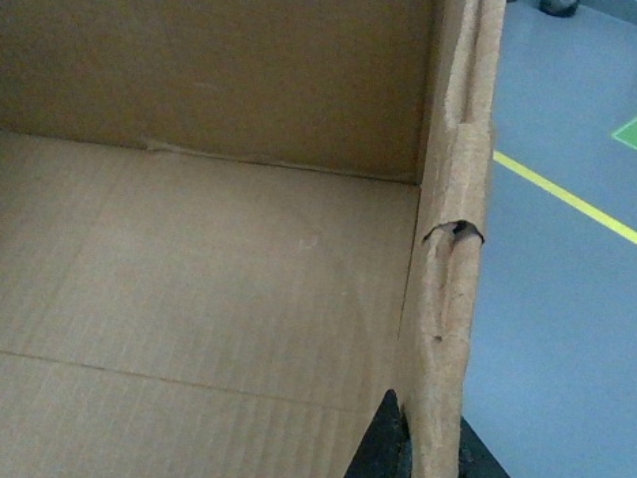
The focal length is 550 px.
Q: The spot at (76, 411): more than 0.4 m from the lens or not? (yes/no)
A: no
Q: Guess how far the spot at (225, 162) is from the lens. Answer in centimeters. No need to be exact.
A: 34
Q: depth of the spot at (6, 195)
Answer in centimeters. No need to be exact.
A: 34
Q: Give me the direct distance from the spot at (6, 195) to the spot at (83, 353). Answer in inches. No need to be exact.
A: 5
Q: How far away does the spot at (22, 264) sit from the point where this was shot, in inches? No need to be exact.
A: 12
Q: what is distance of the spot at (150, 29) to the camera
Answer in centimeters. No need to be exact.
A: 27
